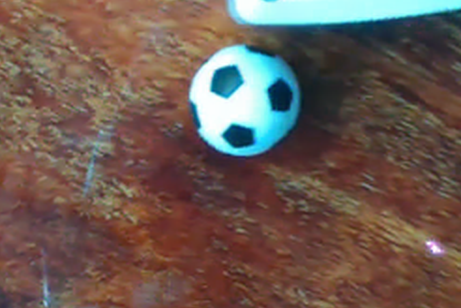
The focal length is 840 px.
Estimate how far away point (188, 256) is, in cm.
30.6
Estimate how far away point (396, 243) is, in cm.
30.2
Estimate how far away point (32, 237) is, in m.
0.31
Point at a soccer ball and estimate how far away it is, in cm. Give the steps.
Location: (244, 94)
Edge pixels: (205, 139), (284, 60)
Span in pixels = √((284 - 205)² + (139 - 60)²) = 112 px
Real span ≈ 3.5 cm
Depth = focal length × real span / span in pixels = 840 × 3.5 / 112 = 26.2 cm
